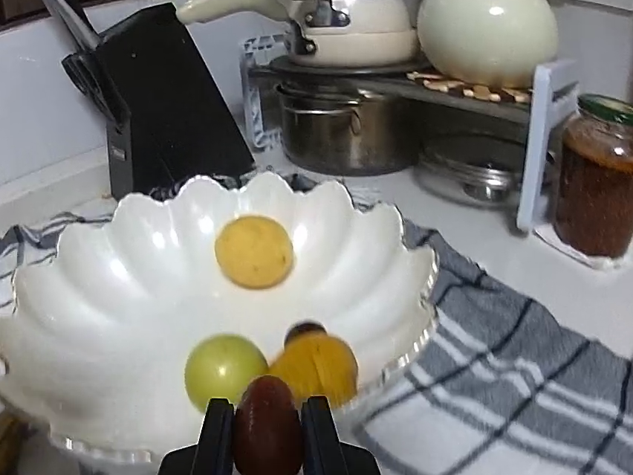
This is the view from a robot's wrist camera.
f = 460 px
Which side edge of the image, left or right, would the white scalloped bowl @ (x=100, y=334) reach if pushed sideways along the longest route out? Right.
Is it true that the part of the white scalloped bowl @ (x=100, y=334) is anywhere but the right half of the image? Yes.
